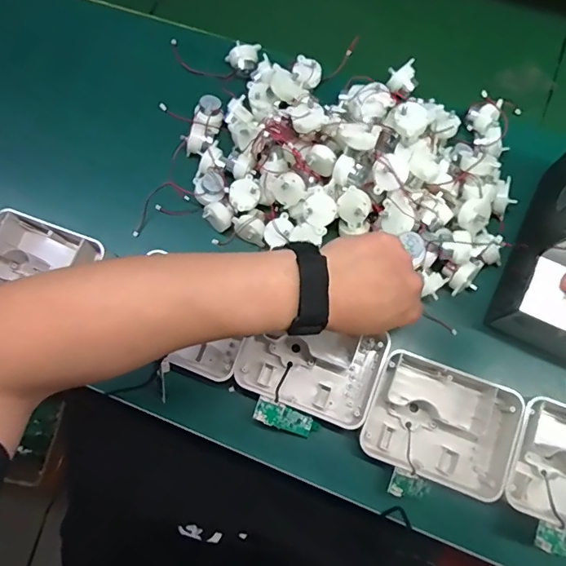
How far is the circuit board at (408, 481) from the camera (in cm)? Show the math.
Edge pixels: (390, 477), (430, 491)
True size: about 3.7 cm
Size in the image = sqrt((430 - 390)^2 + (491 - 477)^2) = 42 px
Focal length: about 450 px
Depth = focal length * true size / size in the image = 450 * 3.7 / 42 = 39.6 cm
